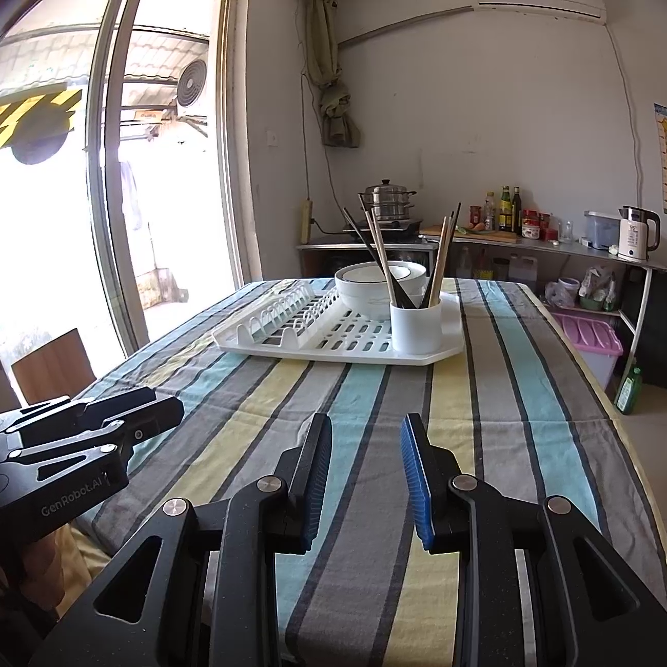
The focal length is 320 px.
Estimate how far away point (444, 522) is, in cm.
6.9
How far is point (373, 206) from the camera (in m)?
1.493
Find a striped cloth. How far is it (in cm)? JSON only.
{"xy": [526, 420], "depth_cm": 28.0}
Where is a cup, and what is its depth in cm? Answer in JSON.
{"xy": [415, 330], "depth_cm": 38.1}
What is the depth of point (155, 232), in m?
2.603
